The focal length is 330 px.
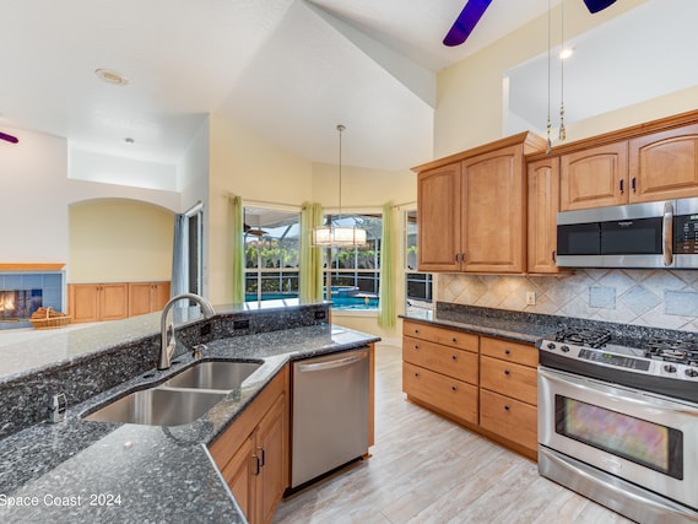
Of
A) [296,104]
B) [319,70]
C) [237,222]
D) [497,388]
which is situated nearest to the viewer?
[497,388]

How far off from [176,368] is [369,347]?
1184mm

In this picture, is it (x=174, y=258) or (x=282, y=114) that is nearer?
(x=282, y=114)

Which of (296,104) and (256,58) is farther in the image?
(296,104)

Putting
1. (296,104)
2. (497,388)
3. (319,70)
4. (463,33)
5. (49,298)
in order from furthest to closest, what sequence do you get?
1. (49,298)
2. (296,104)
3. (319,70)
4. (497,388)
5. (463,33)

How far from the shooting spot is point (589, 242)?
7.43 ft

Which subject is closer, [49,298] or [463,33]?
[463,33]

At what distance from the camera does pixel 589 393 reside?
6.50 ft

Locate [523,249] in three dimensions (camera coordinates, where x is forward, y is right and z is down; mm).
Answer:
(2588, 1341, -95)

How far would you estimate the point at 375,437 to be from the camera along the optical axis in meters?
2.66

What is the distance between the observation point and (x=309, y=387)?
6.33 feet

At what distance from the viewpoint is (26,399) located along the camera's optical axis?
38.9 inches

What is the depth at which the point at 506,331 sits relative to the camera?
2.51m

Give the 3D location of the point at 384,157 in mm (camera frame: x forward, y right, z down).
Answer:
(4941, 523, -1554)

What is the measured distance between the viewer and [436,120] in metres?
3.61

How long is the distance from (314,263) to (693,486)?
449 centimetres

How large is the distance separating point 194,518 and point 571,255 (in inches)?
101

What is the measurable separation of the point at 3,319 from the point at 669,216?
8075mm

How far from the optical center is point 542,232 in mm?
2528

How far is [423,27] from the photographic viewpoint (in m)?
2.77

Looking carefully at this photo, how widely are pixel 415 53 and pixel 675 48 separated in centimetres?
202

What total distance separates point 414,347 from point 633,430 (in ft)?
5.31

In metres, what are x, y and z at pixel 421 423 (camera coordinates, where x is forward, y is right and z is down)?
(2.87, 0.62, 1.40)
